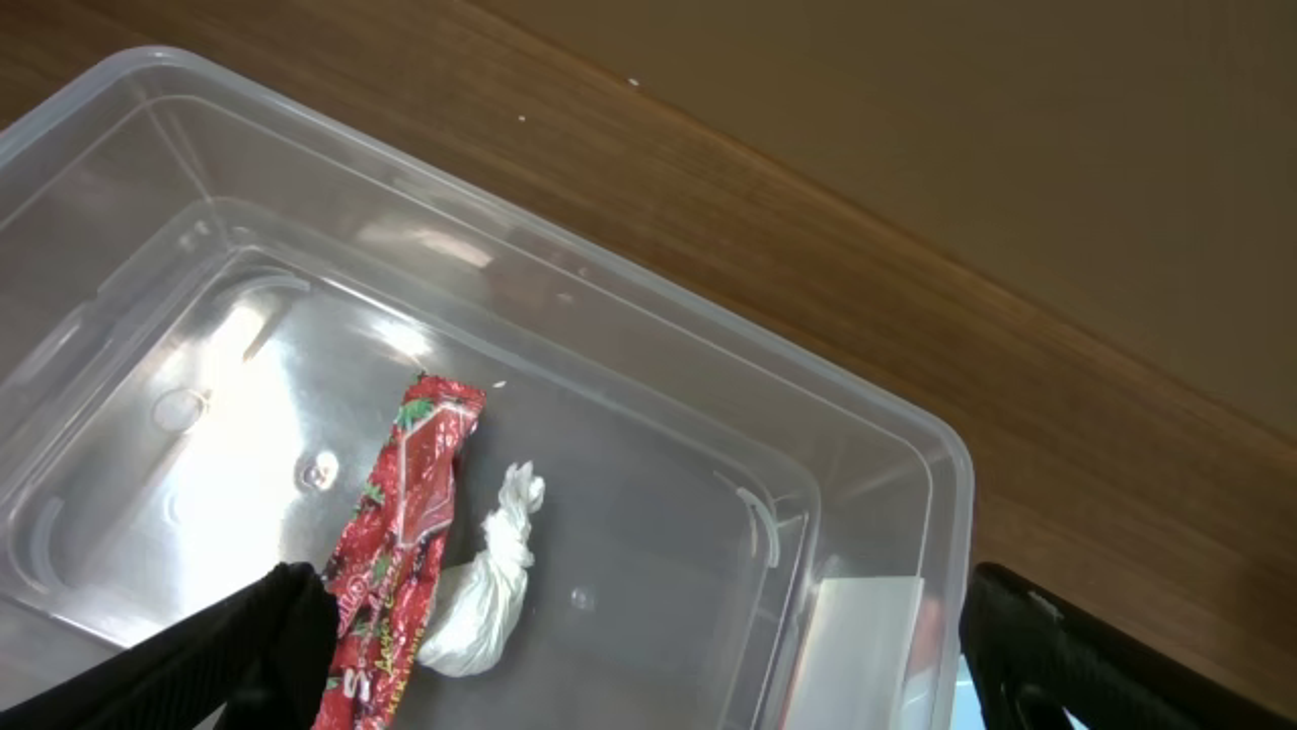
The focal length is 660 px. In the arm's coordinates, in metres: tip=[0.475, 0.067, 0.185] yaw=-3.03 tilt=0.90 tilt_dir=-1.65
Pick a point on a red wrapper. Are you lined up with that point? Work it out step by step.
Red wrapper: pixel (396, 530)
Where the gripper would land if lowered straight down: (535, 639)
Gap right in the image: about -0.056 m
Gap up in the image: about 0.036 m
Image right, in the arm's axes = (cos(yaw), sin(yaw)) = (cos(-3.03), sin(-3.03)) = (-0.994, -0.111)
Image up, in the arm's axes = (-sin(yaw), cos(yaw)) = (0.111, -0.994)
Move = gap right * image right + gap up * image up = -0.056 * (-0.994, -0.111) + 0.036 * (0.111, -0.994) = (0.060, -0.030) m
Target = tip + move = (0.475, 0.067) + (0.060, -0.030) = (0.535, 0.037) m
Length of the move = sqrt(0.060^2 + (-0.030)^2) = 0.067 m
Lined up (within 0.02 m)? 0.067 >= 0.02, so no
